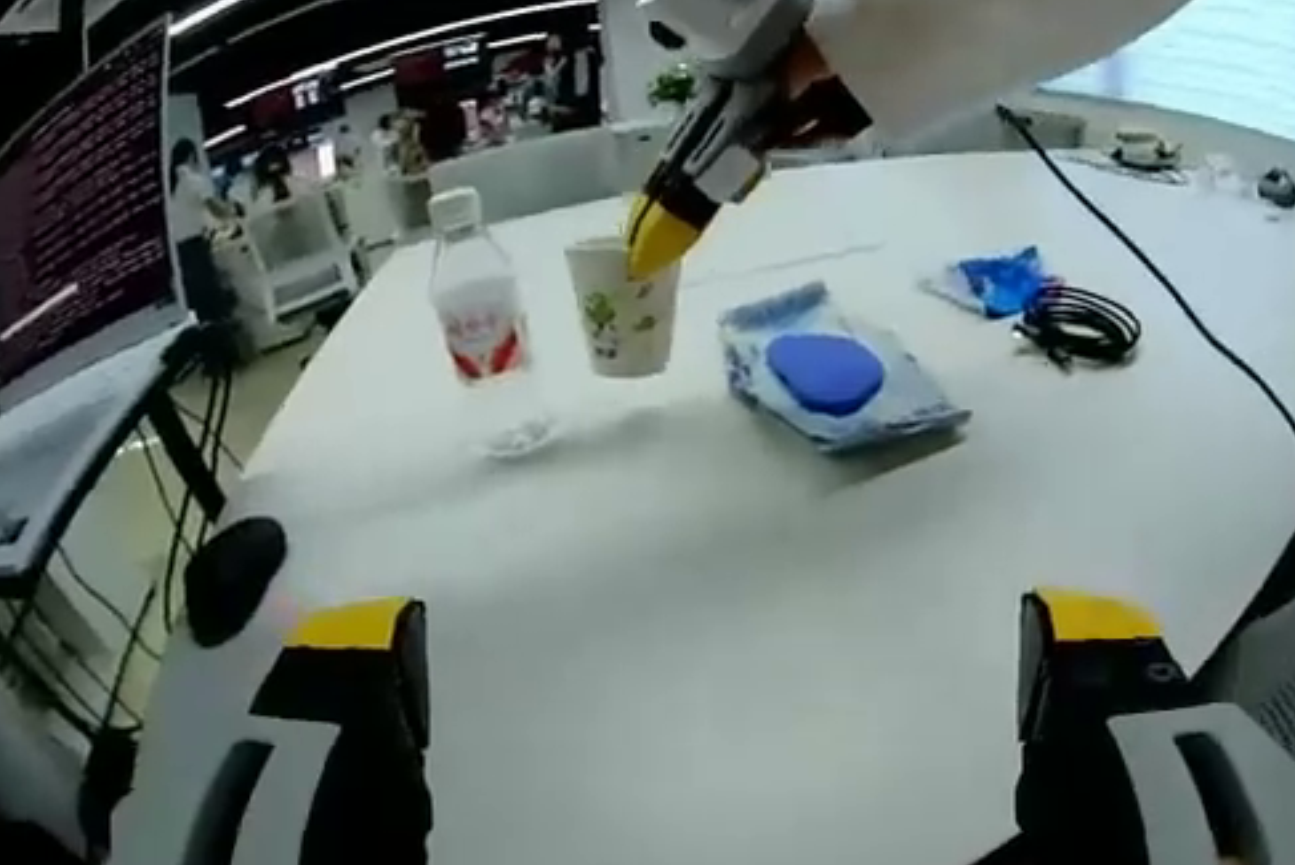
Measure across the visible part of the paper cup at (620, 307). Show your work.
Real span: about 5.8 cm
Endpoints: (578, 307), (674, 307)
Apparent span = 674 - 578 = 96 px
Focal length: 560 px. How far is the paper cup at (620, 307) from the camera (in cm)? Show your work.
Distance from the camera = focal length * real span / apparent span = 560 * 5.8 / 96 = 33.8 cm
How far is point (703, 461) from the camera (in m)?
0.340
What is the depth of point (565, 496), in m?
0.322
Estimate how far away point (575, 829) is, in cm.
14.5
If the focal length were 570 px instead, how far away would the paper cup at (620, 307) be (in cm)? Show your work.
Distance from the camera = focal length * real span / apparent span = 570 * 5.8 / 96 = 34.4 cm
